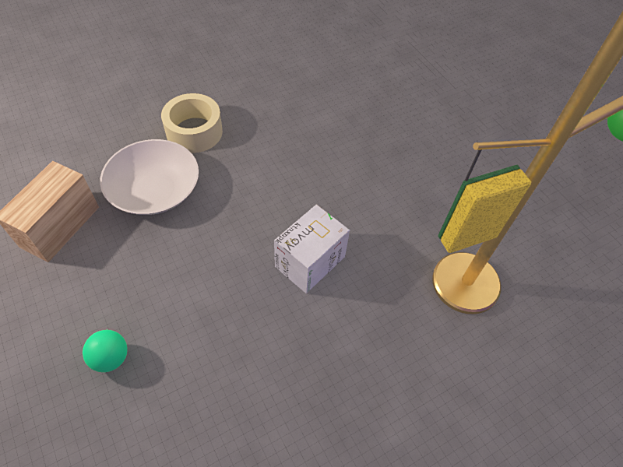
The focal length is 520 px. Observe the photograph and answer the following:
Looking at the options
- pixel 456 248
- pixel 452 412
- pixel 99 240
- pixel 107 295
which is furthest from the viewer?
pixel 99 240

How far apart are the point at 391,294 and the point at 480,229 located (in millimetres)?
244

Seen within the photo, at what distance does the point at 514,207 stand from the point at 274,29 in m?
0.781

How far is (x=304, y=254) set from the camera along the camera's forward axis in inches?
29.17

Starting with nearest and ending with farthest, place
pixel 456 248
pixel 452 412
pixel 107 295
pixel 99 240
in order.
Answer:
pixel 456 248 → pixel 452 412 → pixel 107 295 → pixel 99 240

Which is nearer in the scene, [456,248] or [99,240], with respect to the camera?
[456,248]

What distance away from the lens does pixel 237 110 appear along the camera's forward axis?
1007mm

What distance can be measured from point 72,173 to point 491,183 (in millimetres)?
616

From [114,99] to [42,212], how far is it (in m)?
0.346

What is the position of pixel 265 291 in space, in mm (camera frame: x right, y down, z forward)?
(-72, 90, 796)

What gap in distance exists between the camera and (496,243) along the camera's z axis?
697 millimetres

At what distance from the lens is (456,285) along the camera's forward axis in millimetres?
800

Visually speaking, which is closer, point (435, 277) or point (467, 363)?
point (467, 363)

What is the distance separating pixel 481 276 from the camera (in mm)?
810

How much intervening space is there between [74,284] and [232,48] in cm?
60.6

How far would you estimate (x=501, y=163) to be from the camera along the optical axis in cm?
96.2

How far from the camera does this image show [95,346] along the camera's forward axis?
0.678 m

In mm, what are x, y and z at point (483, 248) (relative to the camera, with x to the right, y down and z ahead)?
(240, 21, 720)

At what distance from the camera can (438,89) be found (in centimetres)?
106.6

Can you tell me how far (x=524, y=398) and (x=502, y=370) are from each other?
1.83 inches

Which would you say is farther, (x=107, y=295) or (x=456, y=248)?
(x=107, y=295)

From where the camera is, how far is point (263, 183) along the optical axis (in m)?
0.912

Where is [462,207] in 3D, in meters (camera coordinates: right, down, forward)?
(0.162, -0.028, 0.553)
